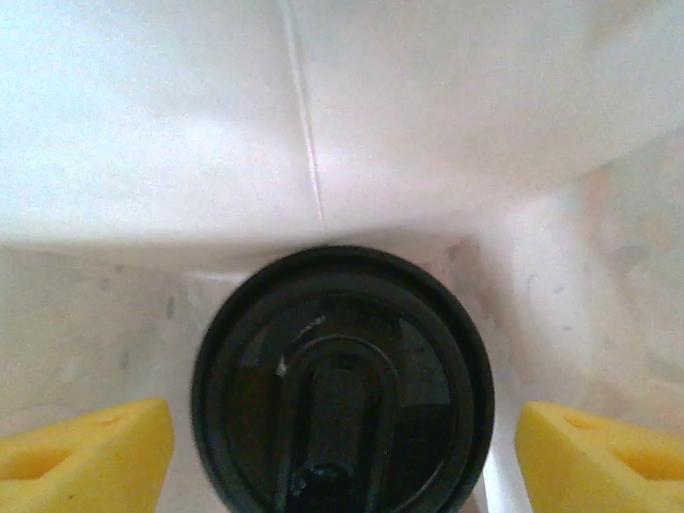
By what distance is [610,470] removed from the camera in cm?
6.3

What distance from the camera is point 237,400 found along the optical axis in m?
0.103

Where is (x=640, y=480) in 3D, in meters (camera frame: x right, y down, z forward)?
(0.043, 0.032, 0.060)

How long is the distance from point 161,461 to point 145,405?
14 millimetres

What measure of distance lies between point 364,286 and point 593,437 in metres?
0.056

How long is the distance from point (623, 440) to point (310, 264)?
0.073 metres

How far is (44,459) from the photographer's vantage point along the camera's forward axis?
7.1 centimetres

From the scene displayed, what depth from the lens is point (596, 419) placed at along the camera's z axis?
7.9 centimetres

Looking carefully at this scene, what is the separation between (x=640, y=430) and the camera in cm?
7.5

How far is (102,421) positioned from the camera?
7.9 cm

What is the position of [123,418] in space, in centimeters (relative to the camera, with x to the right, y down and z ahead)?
(-4.2, 3.0, 8.0)

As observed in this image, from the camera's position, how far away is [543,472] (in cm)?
8.2

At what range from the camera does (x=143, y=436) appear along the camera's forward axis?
3.22 inches

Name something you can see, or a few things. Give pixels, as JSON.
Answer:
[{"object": "takeout coffee", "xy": [342, 379]}, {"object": "white paper bag", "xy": [160, 139]}]
